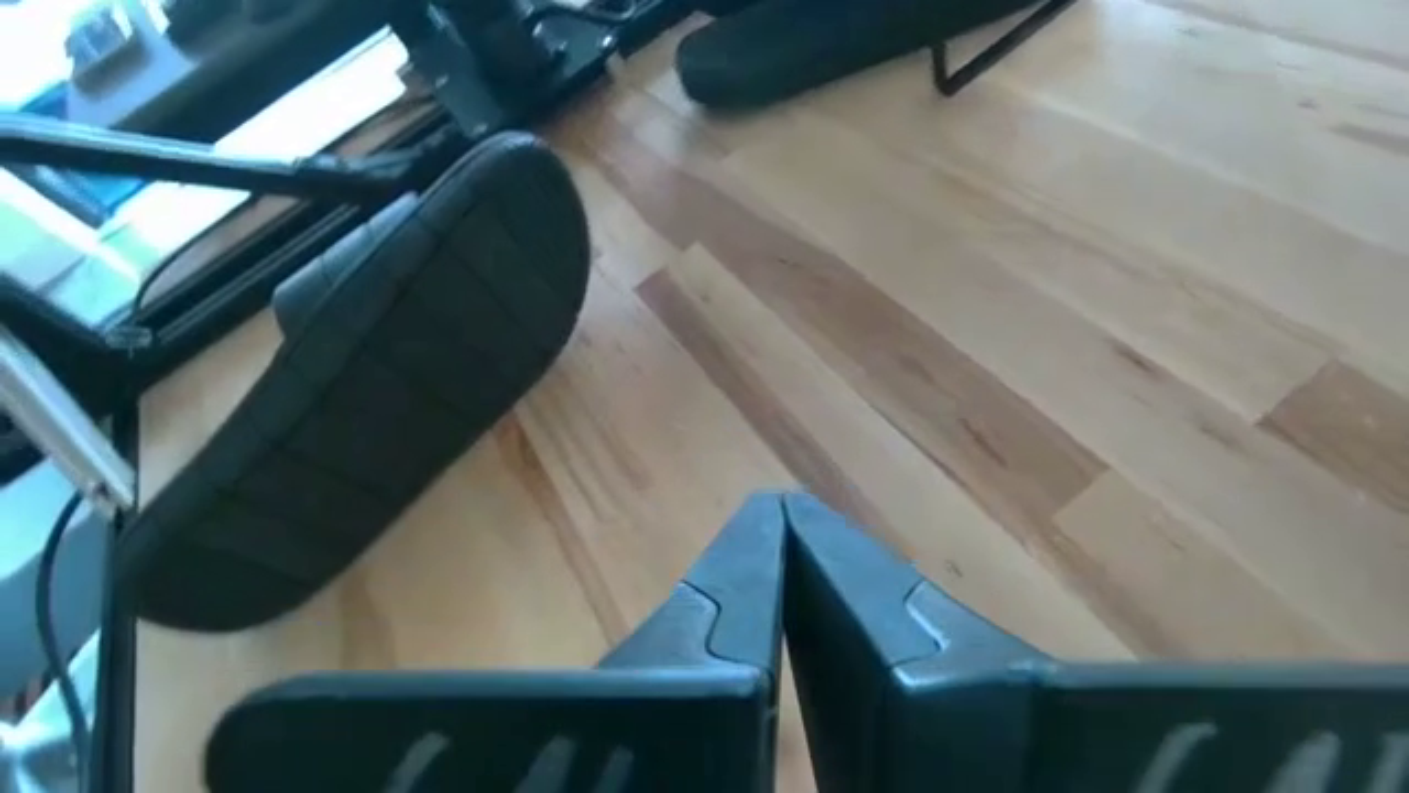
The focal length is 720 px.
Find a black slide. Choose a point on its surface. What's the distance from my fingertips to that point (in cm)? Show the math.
Where the fingertips would meet: pixel (783, 521), depth ~ 10.9 cm
Black slide: pixel (428, 311), depth ~ 30.9 cm
Ahead = object depth - fingertip depth = 30.9 - 10.9 = 20.0 cm
Right of the fingertips ~ -13.4 cm
Down from the fingertips ~ -5.7 cm
Distance = sqrt(ahead**2 + right**2 + down**2) = sqrt(20.0**2 + (-13.4)**2 + (-5.7)**2) = 24.7 cm
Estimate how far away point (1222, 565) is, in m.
0.225
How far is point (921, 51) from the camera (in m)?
0.434
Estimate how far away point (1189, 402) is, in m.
0.257
